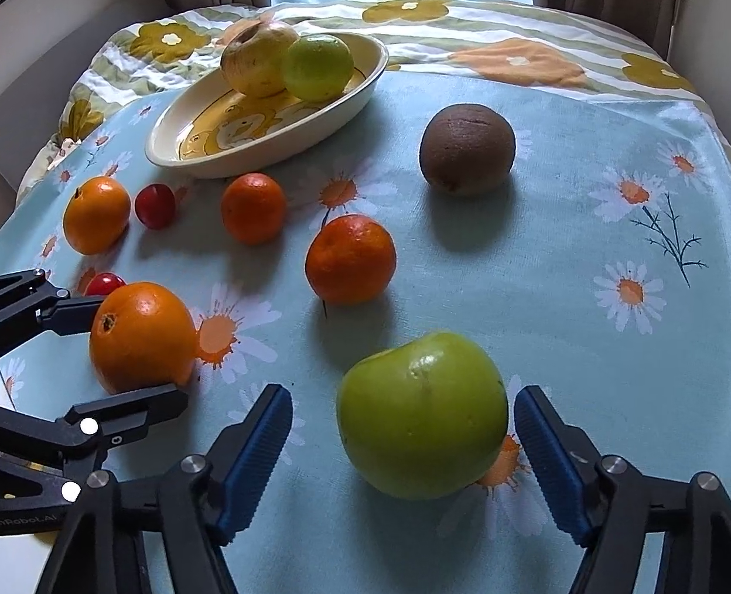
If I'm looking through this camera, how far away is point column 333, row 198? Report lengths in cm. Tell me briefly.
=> Roughly 19.7 centimetres.
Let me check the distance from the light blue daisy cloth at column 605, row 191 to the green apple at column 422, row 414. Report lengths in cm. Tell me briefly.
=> I get 17.3 centimetres.
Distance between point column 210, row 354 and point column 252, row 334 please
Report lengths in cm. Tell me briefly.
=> They're about 2.4 centimetres apart.
